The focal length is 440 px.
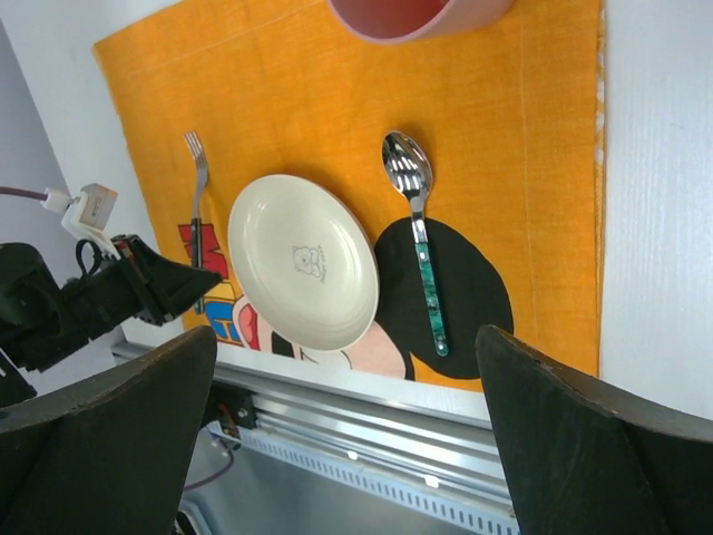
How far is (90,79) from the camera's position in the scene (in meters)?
0.581

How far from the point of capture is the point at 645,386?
335 millimetres

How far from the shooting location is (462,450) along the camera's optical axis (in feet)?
1.514

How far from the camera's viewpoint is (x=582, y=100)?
0.288m

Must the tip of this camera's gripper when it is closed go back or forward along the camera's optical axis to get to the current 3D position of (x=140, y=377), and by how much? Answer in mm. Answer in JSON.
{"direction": "back", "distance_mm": 53}

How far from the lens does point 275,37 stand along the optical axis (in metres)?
0.399

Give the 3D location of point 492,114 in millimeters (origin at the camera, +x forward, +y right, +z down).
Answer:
(321, 101, -116)

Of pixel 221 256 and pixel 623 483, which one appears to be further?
pixel 221 256

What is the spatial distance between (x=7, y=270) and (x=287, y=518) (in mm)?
585

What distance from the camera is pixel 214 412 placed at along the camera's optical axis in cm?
69.9

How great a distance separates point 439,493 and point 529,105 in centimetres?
42.2

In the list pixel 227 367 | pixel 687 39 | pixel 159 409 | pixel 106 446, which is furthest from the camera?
pixel 227 367

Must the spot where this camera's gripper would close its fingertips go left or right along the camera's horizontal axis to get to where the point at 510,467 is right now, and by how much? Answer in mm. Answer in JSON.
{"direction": "right", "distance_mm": 46}

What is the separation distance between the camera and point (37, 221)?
76.1 cm

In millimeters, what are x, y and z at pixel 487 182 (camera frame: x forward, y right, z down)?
(342, 103, -70)

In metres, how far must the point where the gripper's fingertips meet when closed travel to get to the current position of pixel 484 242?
0.242

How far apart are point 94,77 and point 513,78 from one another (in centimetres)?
54.8

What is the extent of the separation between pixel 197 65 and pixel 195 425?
44.6 centimetres

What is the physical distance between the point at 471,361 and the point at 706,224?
211 millimetres

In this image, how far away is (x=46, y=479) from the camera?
0.218ft

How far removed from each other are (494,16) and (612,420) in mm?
287

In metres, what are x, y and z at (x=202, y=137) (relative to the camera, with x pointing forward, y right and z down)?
(0.500, -0.177, -0.154)

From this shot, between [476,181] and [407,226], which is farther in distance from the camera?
[407,226]

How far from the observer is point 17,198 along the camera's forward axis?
2.413ft

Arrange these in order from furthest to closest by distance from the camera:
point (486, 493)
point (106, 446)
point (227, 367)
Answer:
point (227, 367)
point (486, 493)
point (106, 446)

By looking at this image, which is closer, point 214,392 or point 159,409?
point 159,409

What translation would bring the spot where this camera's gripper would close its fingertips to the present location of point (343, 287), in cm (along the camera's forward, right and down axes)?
(31.2, -1.0, -0.4)
